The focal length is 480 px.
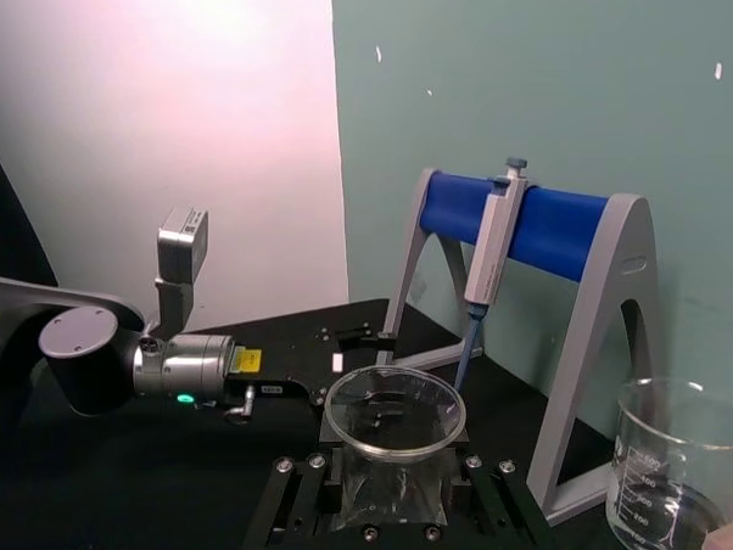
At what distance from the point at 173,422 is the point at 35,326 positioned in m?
0.202

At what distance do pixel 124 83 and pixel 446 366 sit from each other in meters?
0.796

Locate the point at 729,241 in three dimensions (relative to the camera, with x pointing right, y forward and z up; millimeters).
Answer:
(282, 366, 26)

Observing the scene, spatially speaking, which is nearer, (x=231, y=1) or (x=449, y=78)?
(x=449, y=78)

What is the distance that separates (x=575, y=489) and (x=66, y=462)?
502 mm

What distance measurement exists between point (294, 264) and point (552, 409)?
838mm

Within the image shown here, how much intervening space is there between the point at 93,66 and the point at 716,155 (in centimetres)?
98.2

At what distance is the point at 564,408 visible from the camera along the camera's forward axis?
0.371 metres

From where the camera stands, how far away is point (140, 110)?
93.4cm

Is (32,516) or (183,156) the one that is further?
(183,156)

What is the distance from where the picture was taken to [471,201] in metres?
0.501

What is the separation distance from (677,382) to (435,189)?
12.38 inches

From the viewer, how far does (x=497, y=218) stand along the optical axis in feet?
1.405

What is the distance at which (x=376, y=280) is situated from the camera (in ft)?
3.379

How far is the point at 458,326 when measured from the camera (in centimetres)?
75.7

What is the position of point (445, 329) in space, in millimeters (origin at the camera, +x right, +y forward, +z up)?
(129, 787, -89)

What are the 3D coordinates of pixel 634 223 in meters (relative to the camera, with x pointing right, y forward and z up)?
(0.194, 0.342, 0.037)

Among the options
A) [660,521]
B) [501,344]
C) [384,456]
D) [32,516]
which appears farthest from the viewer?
[501,344]

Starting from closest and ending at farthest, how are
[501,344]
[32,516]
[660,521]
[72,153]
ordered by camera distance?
[660,521] < [32,516] < [501,344] < [72,153]

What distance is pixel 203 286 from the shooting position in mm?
1089

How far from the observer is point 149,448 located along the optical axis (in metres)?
0.515

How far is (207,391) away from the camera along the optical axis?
1.312ft

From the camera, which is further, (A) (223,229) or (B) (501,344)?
(A) (223,229)
